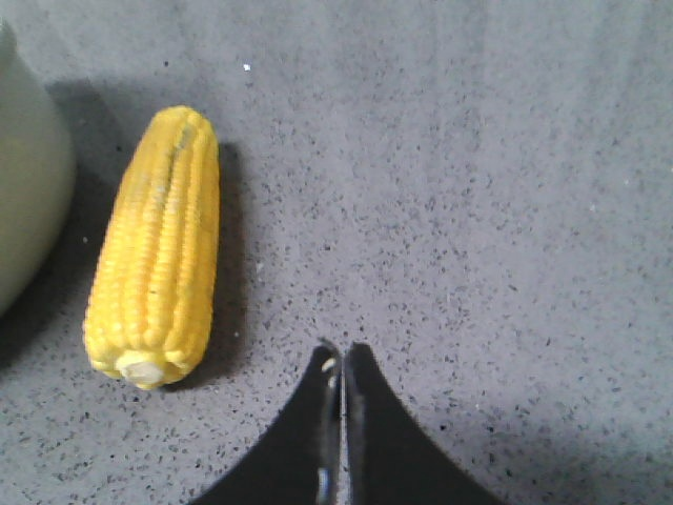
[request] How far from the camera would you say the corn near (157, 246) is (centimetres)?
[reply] About 21.3cm
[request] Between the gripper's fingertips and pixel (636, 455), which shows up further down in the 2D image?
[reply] Pixel (636, 455)
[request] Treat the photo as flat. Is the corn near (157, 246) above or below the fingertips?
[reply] Above
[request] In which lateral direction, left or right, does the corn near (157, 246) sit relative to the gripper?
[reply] Left
